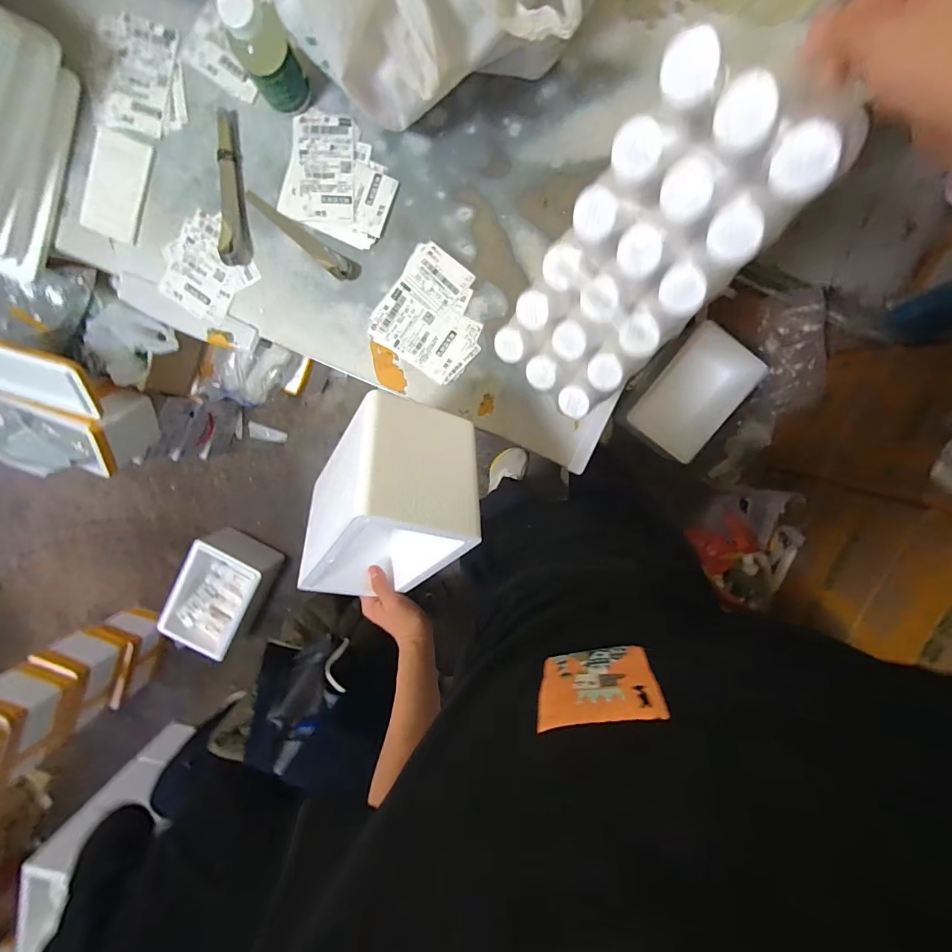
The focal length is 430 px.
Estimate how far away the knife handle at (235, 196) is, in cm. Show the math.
Endpoints: (234, 110), (236, 266)
Actual size ≈ 21.4 cm
Apparent size = √((236 − 234)² + (266 − 110)²) = 156 px
Distance = focal length × actual size ÷ apparent size = 430 × 21.4 ÷ 156 = 59.0 cm
